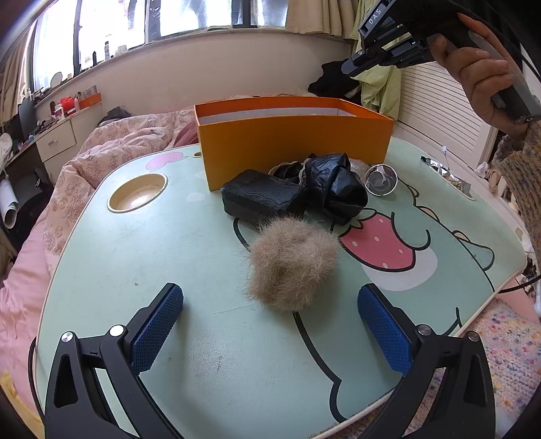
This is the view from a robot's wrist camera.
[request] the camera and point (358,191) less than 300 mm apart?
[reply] Yes.
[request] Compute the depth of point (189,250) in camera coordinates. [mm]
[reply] Roughly 141 mm.
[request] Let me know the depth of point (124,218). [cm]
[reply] It's about 17 cm away.
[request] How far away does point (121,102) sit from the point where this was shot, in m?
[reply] It's roughly 0.97 m from the lens.
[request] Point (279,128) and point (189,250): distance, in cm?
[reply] I get 13 cm.
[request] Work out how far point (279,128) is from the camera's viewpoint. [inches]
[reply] 7 in, roughly.
